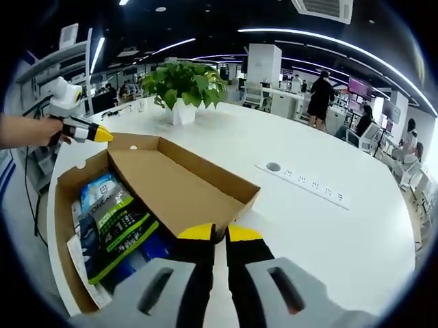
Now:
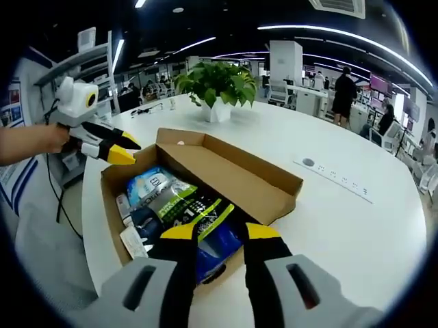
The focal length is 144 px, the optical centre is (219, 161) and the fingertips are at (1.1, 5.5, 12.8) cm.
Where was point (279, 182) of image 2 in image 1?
[232, 189]
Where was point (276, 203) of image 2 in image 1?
[224, 213]
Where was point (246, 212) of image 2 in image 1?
[169, 229]
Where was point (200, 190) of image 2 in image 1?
[134, 203]
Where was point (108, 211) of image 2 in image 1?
[57, 219]
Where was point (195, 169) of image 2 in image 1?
[133, 178]
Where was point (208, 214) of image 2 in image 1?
[134, 230]
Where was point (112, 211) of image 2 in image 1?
[64, 219]
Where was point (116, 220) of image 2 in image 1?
[67, 228]
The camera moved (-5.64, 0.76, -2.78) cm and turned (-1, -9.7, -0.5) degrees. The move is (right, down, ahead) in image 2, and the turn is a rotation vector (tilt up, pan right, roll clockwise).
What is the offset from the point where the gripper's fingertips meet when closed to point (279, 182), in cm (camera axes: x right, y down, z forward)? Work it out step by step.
Same point in image 1: (232, 189)
Lens distortion: too large to triangulate
Depth ~ 28.0 cm
Right of the camera ~ 12.5 cm
Down from the camera ~ 4.3 cm
From the fingertips = (right, down, depth) - fingertips = (12.5, 4.3, 28.0) - (1.1, 5.5, 12.8) = (11.4, -1.2, 15.2) cm
Would closing now pinch that exact spot? no
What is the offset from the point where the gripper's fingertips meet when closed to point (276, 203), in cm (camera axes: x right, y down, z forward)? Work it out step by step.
Same point in image 1: (224, 213)
Lens distortion: too large to triangulate
Depth ~ 20.1 cm
Right of the camera ~ 8.6 cm
Down from the camera ~ 6.5 cm
From the fingertips = (right, down, depth) - fingertips = (8.6, 6.5, 20.1) - (1.1, 5.5, 12.8) = (7.5, 1.0, 7.3) cm
Would closing now pinch that exact spot? no
